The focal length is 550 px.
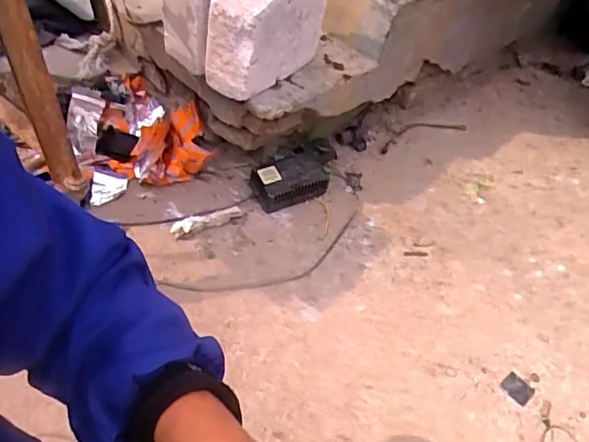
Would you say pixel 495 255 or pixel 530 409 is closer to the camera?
pixel 530 409

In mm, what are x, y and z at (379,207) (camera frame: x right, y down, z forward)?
(179, -30, 1185)

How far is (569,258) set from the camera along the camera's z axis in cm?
117.5

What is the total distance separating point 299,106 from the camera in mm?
994

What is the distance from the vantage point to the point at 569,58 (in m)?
1.761

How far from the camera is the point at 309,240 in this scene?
110.0 cm

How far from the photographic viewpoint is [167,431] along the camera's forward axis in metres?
0.309

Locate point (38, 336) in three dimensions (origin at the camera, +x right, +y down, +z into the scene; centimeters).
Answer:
(-14.7, 6.6, 31.6)

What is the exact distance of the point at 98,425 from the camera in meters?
0.337

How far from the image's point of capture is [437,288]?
3.522 ft

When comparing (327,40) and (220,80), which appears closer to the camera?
(220,80)

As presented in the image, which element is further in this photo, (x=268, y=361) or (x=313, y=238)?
(x=313, y=238)

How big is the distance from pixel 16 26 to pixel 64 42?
41.0 centimetres

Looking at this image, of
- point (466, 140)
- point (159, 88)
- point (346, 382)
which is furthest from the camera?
point (466, 140)

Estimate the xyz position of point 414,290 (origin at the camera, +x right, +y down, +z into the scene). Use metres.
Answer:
(0.227, 0.130, 1.060)

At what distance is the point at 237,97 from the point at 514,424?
71.3cm

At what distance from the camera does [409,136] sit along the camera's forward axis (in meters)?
1.362

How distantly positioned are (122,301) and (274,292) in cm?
65.7

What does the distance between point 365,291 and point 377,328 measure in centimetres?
8.0

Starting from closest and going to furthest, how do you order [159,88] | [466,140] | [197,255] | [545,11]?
1. [197,255]
2. [159,88]
3. [466,140]
4. [545,11]

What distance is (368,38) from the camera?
1120mm

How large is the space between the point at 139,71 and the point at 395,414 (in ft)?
2.749

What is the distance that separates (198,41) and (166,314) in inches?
25.69
